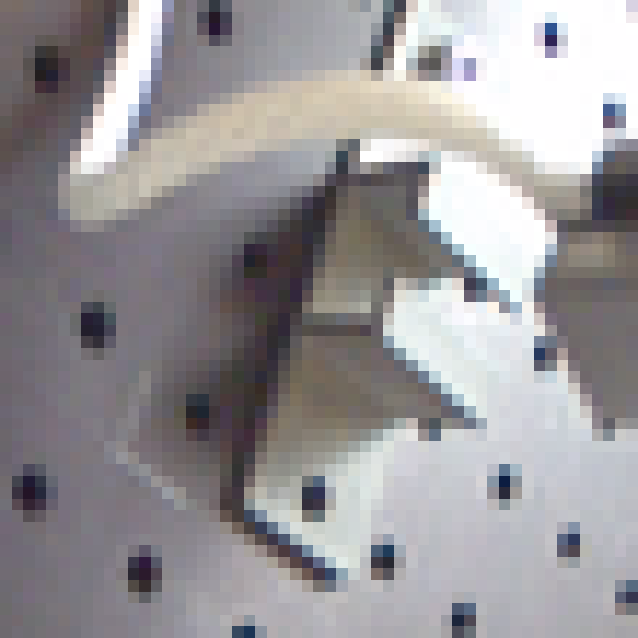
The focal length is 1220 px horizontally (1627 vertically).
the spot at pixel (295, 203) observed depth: 23.4 cm
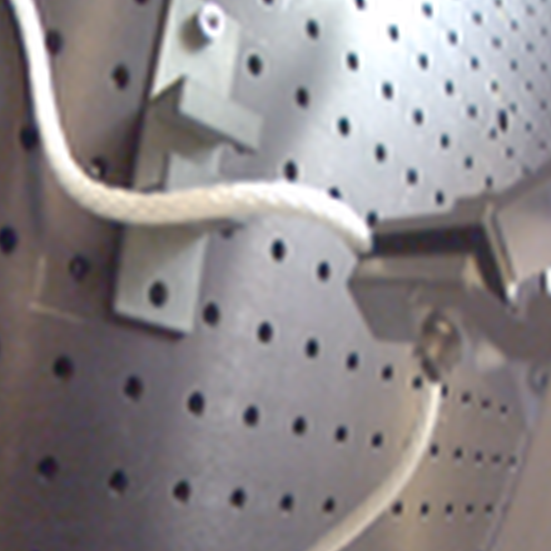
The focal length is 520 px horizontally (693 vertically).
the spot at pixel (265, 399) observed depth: 20.0 cm
